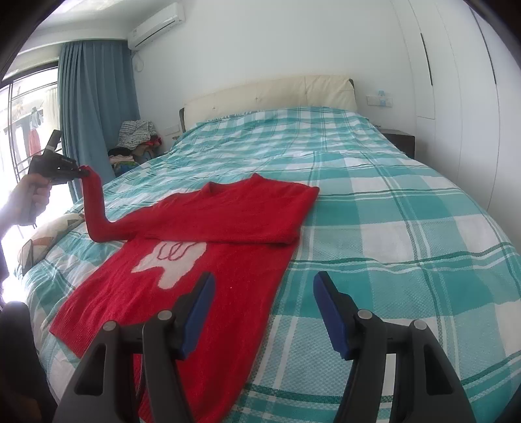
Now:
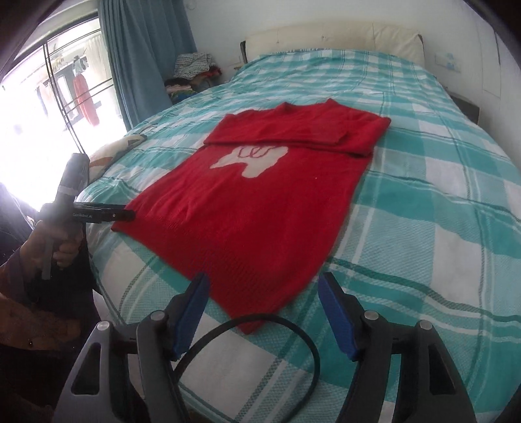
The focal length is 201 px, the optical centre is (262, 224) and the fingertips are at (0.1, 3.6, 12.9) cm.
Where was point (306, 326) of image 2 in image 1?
out of view
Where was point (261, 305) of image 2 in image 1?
out of view
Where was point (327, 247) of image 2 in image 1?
[244, 375]
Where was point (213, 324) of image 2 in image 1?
out of view
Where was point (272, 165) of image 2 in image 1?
[188, 271]
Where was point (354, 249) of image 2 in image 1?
[275, 372]
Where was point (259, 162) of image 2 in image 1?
[176, 267]
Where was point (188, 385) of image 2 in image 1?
out of view
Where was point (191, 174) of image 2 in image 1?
[115, 277]
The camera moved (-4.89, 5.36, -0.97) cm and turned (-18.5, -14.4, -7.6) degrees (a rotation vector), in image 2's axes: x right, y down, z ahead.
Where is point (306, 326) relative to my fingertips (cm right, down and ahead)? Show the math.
Same point in image 1: out of view, so can't triangulate
Depth ≈ 13.5 cm
Right of the camera ≈ 3.3 cm
Down from the camera ≈ 7.8 cm
Offset = (right, down, depth) - fingertips = (3.3, 7.8, 13.5) - (0.1, 3.6, 12.9) = (3.2, 4.2, 0.6) cm
Between the fingers? no
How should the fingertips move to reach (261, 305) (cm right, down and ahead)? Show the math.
Same point in image 1: out of view, so can't triangulate
Depth ≈ 15.0 cm
Right of the camera ≈ -0.1 cm
Down from the camera ≈ 6.4 cm
Offset = (right, down, depth) - fingertips = (-0.1, 6.4, 15.0) - (0.1, 3.6, 12.9) = (-0.2, 2.8, 2.1) cm
Between the fingers? no
